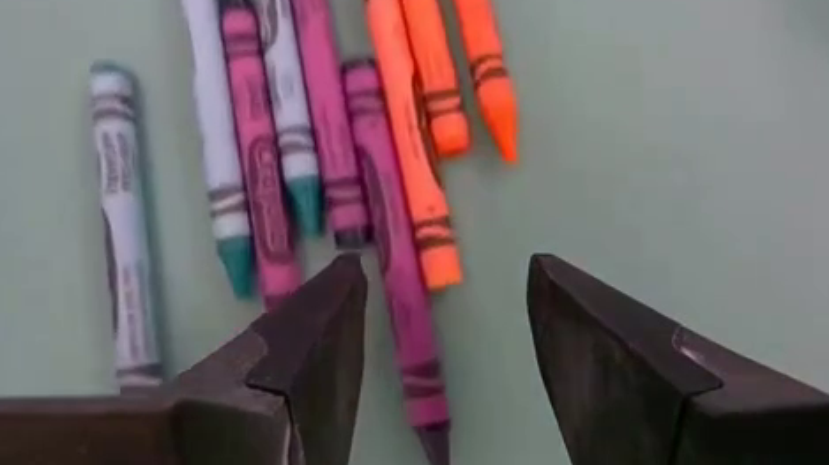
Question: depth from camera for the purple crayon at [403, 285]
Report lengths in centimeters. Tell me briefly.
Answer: 12.0 centimeters or so.

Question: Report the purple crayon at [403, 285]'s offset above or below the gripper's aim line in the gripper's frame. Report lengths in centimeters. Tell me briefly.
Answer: Move 0.6 centimeters down.

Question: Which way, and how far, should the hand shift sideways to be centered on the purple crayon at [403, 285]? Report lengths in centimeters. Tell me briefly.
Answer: Around 0.8 centimeters left.

